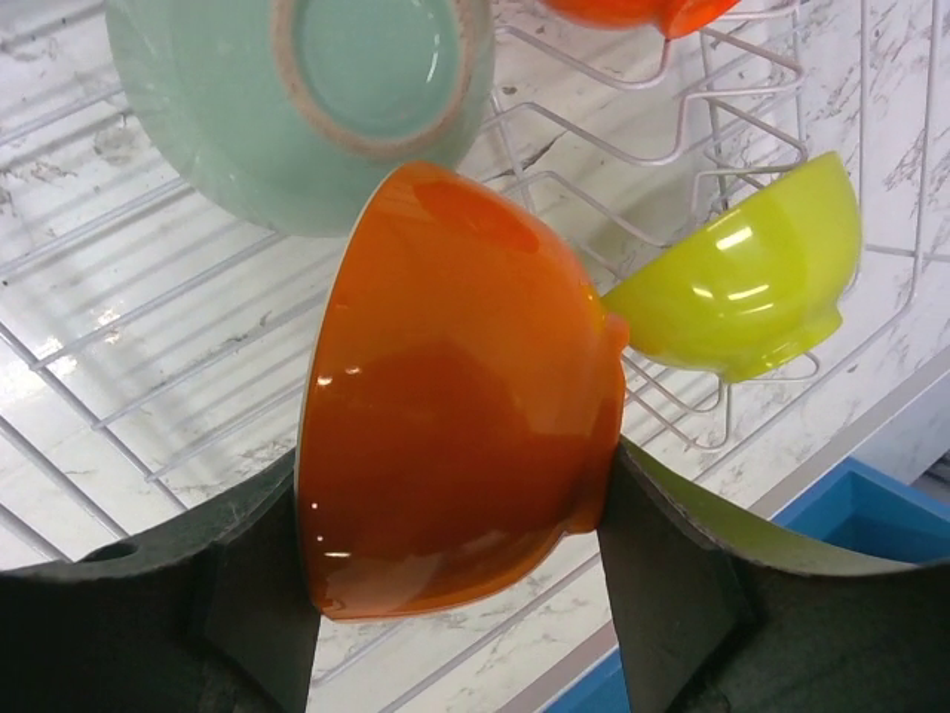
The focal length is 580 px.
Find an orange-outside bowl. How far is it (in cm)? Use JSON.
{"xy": [460, 427], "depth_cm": 10.4}
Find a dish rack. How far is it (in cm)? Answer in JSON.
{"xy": [159, 318], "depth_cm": 22.4}
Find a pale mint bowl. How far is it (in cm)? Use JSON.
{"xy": [282, 104], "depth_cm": 14.3}
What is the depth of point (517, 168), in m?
0.266
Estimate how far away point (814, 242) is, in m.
0.204
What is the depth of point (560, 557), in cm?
38.6
